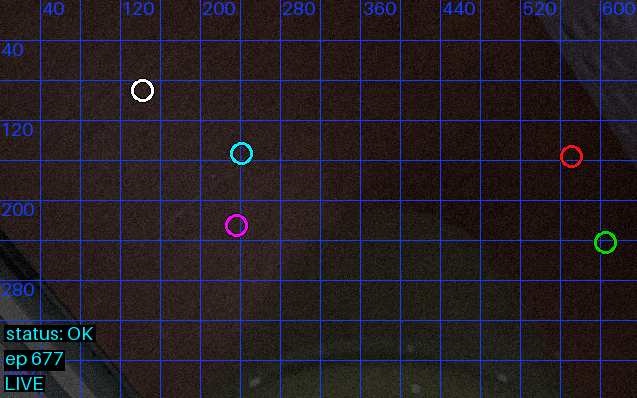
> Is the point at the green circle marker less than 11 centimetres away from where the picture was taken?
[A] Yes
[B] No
B
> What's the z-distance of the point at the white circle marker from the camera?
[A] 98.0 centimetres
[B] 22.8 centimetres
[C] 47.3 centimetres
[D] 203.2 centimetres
B
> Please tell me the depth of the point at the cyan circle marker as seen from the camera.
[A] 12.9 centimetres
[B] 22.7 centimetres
B
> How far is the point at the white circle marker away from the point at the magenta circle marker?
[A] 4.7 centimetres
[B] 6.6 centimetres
B
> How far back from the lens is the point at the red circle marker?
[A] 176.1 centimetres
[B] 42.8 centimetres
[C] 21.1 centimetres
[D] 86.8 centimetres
C
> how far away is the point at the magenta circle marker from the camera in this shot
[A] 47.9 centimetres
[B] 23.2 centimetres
B
